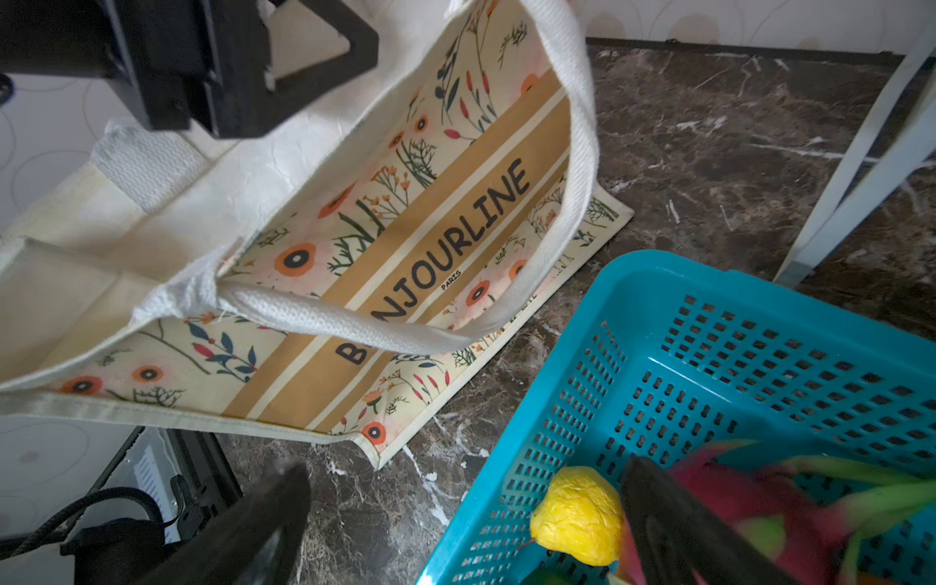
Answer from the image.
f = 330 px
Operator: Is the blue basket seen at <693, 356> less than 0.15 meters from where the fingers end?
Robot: no
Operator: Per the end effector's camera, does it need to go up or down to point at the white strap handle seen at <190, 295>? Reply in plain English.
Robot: To line up on the white strap handle seen at <190, 295>, the camera view shows the gripper should go up.
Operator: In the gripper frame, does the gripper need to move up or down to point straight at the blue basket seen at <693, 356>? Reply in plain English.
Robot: For pointing at the blue basket seen at <693, 356>, the required vertical shift in the gripper frame is down.
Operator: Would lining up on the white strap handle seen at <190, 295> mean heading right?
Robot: no
